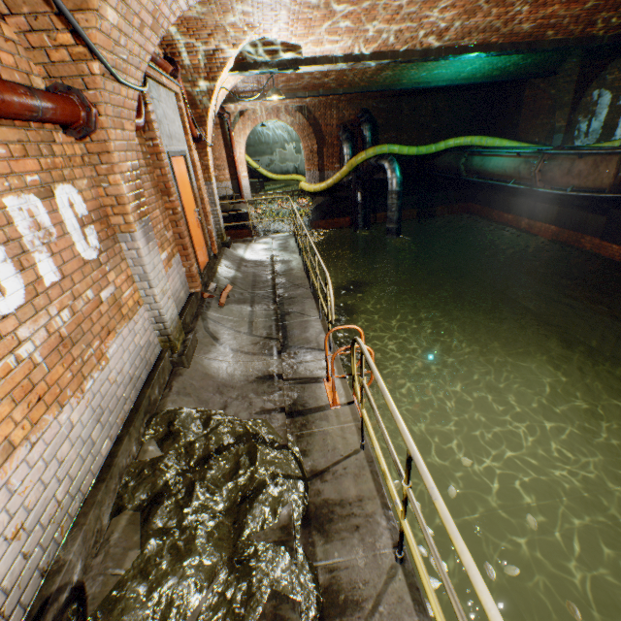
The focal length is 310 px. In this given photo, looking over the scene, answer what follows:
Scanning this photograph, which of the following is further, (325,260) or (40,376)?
(325,260)

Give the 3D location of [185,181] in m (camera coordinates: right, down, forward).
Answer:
(-2.39, -2.46, 5.94)

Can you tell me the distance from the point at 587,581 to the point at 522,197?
1299 centimetres

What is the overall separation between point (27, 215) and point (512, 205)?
16121 millimetres

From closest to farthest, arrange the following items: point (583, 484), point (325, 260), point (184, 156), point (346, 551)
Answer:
point (346, 551) → point (184, 156) → point (583, 484) → point (325, 260)

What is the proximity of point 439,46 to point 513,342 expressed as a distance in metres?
10.6

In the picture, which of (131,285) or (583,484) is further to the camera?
(583,484)

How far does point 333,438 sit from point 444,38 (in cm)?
821

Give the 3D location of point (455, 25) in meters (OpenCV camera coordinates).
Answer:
(2.86, -5.62, 6.12)

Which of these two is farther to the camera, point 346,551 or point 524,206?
point 524,206

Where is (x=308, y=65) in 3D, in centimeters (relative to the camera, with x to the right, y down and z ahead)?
(-5, -534, 677)

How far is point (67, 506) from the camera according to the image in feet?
6.87

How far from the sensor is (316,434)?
3447 millimetres

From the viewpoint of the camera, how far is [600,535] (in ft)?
22.5

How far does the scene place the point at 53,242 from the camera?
2.30 metres

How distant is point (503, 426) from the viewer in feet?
31.6

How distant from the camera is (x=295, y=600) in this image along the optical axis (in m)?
2.12

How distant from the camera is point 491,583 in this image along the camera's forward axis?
6207 millimetres

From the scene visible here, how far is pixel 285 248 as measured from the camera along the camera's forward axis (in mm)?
9656

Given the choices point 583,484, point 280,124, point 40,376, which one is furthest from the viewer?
point 280,124

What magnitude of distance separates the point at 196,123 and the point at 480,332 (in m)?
13.1

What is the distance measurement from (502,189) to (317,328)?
48.5ft

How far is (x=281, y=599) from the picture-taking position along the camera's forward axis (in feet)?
6.99
